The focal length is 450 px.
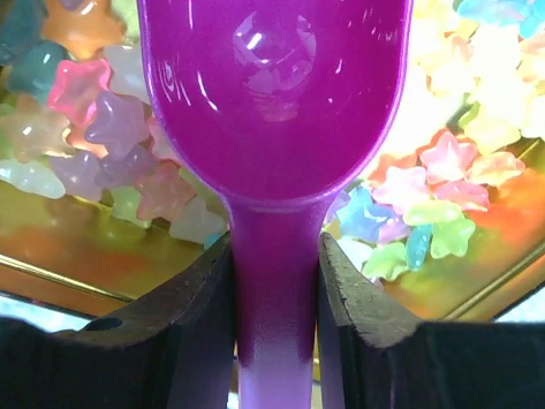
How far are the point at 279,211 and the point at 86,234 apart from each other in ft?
0.317

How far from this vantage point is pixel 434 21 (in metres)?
0.131

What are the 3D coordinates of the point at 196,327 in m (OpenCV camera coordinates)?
(-0.014, 0.022, 0.083)

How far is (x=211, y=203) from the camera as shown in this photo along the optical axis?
0.543 feet

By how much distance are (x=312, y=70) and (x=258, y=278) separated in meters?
0.052

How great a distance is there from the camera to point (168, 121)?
0.336 feet

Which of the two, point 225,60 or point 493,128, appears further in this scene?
point 493,128

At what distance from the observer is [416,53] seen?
13.5 cm

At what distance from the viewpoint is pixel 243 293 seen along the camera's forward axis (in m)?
0.119

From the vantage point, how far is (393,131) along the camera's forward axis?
151mm

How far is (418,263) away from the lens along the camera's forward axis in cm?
19.3

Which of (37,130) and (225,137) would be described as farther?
(37,130)

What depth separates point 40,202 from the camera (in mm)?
168

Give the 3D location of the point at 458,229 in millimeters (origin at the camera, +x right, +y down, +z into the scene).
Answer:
(76, 10, 183)

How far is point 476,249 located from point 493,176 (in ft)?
0.112

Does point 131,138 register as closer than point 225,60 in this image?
No

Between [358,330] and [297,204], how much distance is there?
0.040 meters

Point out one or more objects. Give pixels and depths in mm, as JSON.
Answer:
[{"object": "purple scoop", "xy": [278, 51], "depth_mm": 98}]
